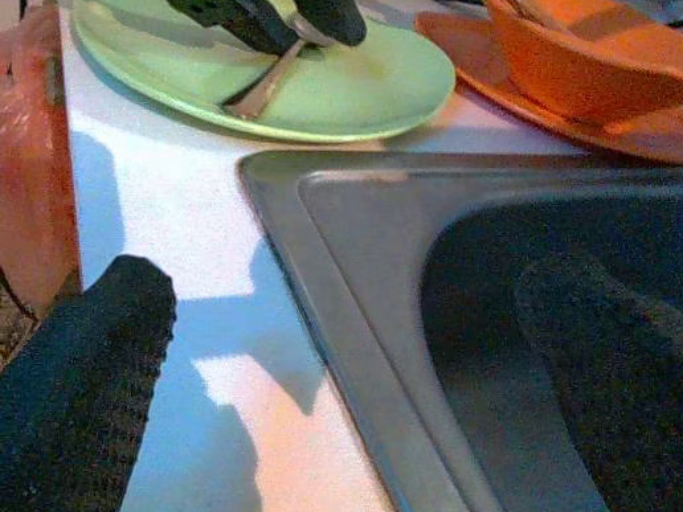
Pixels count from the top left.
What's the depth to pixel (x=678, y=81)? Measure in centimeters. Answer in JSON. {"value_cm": 29}
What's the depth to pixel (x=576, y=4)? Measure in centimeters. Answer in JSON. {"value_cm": 43}
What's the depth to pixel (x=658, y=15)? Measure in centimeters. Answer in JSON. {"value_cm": 51}
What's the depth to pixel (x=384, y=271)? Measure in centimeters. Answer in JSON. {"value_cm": 21}
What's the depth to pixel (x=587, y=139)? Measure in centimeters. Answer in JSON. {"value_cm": 33}
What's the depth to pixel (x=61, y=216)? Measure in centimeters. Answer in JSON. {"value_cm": 49}
